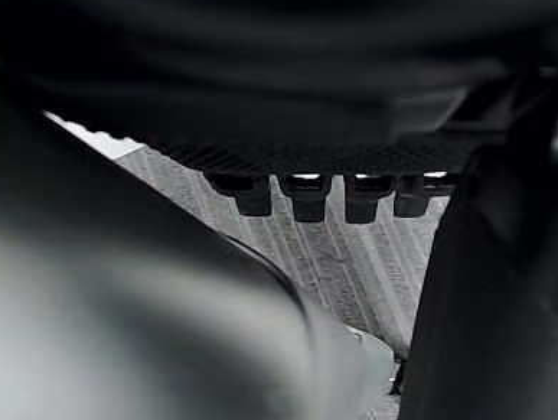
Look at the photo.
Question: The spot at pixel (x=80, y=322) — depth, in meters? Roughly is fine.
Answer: Somewhere near 0.08 meters.

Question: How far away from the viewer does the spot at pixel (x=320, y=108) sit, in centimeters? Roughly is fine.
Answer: Roughly 6 centimeters from the viewpoint.

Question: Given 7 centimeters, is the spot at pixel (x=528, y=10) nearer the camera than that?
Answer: Yes.

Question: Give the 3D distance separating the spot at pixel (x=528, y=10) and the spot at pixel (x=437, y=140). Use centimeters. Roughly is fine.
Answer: That's roughly 2 centimeters.

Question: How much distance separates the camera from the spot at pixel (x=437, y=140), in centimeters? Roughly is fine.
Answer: I'd say 6 centimeters.

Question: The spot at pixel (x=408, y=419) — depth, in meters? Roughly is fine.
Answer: Looks like 0.06 meters.

